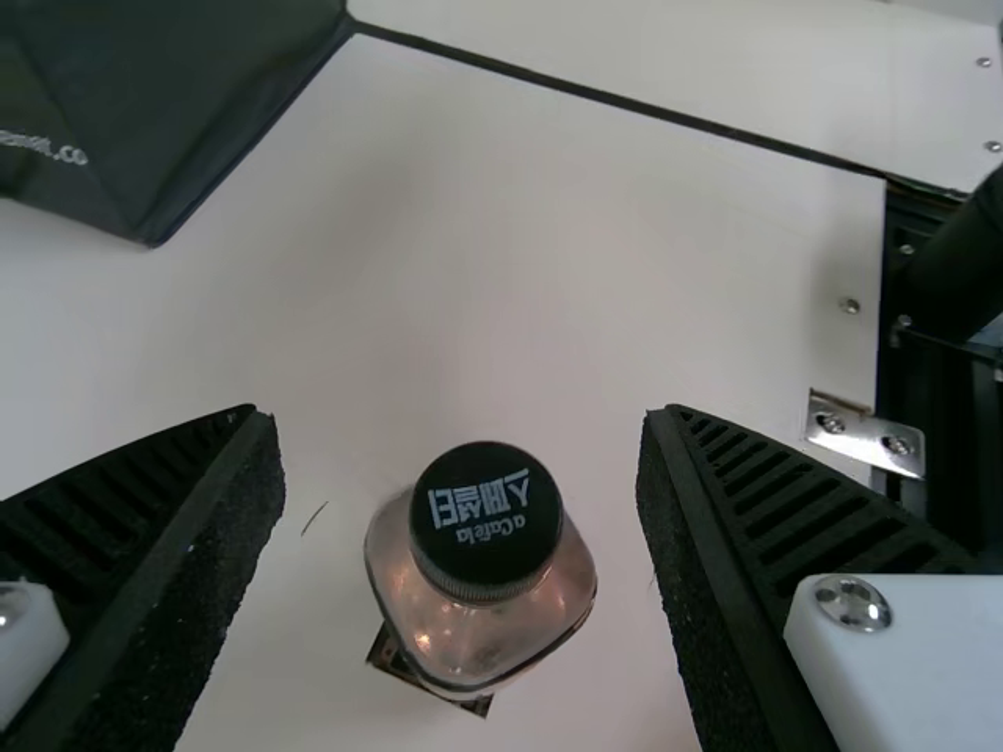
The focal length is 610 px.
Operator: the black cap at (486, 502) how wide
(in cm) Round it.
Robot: Side to side, the width of the black cap at (486, 502) is about 4 cm.
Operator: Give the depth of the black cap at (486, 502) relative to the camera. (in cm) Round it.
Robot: The black cap at (486, 502) is at a depth of 15 cm.
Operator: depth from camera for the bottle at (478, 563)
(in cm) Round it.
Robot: Measured from the camera, the bottle at (478, 563) is 15 cm away.
